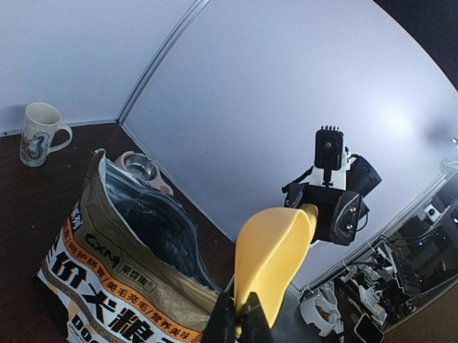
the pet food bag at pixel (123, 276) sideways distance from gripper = 4.1 inches to the left
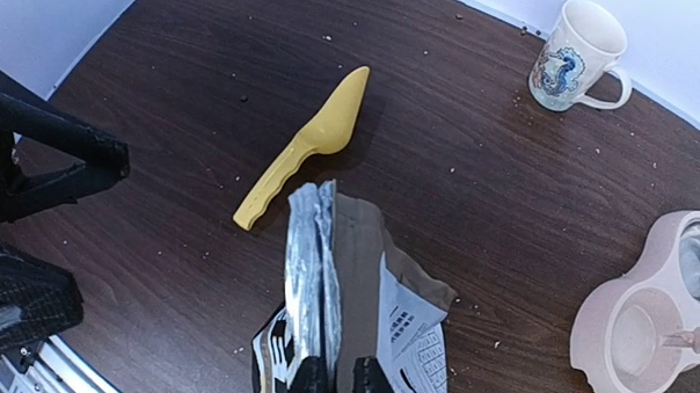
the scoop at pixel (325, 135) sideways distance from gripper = 0.5 inches to the left
